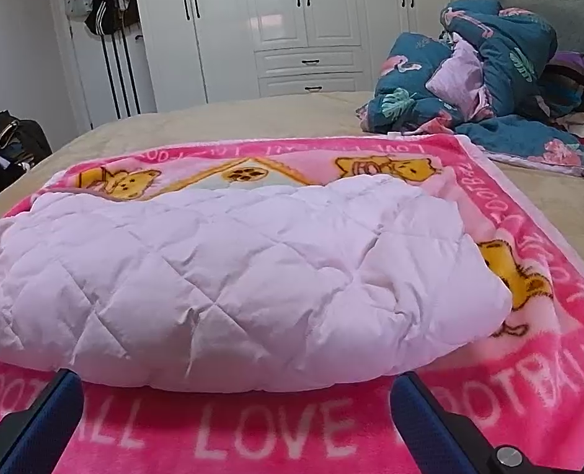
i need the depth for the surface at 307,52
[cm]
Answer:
260.2 centimetres
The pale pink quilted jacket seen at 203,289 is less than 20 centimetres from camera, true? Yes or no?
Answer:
No
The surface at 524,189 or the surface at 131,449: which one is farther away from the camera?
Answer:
The surface at 524,189
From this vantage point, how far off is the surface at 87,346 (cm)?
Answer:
25.5 centimetres
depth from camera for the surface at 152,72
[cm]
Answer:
256.1 centimetres
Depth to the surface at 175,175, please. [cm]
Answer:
79.6 centimetres
